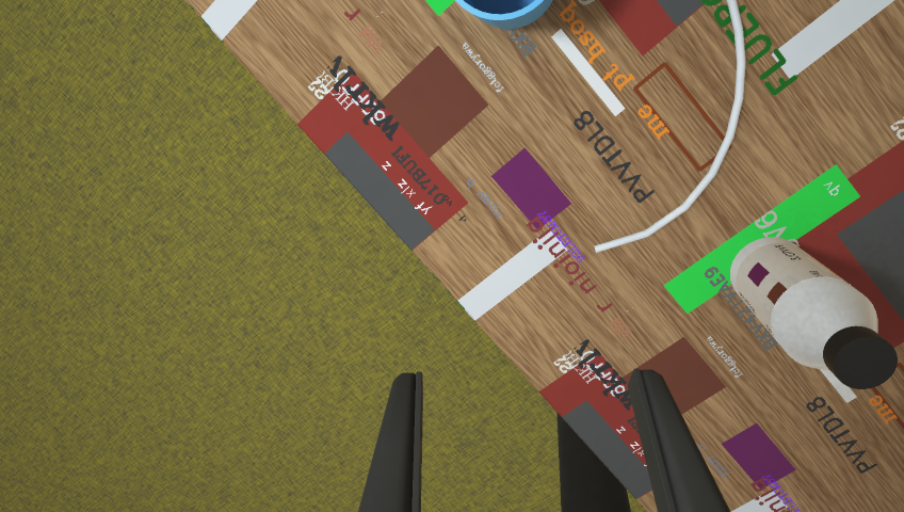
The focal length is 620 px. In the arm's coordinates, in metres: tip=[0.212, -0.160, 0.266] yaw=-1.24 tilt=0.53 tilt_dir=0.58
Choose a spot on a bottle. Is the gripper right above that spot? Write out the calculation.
Bottle: at (812, 313)
Spot straight below the gripper: (536, 148)
Gap right in the picture ≈ 0.155 m
Gap up in the picture ≈ -0.074 m
Picture right, in the arm's axes = (cos(yaw), sin(yaw)) = (cos(-1.24), sin(-1.24)) = (0.325, -0.946)
Picture up, in the arm's axes = (-sin(yaw), cos(yaw)) = (0.946, 0.325)
Move = gap right · picture right + gap up · picture up = 0.155 · (0.325, -0.946) + (-0.074) · (0.946, 0.325) = (-0.020, -0.171) m
Target = tip + move = (0.212, -0.160) + (-0.020, -0.171) = (0.192, -0.331) m
Distance to move = √((-0.020)² + (-0.171)²) = 0.172 m
Lined up (within 0.02 m)? 0.172 ≥ 0.02, so no
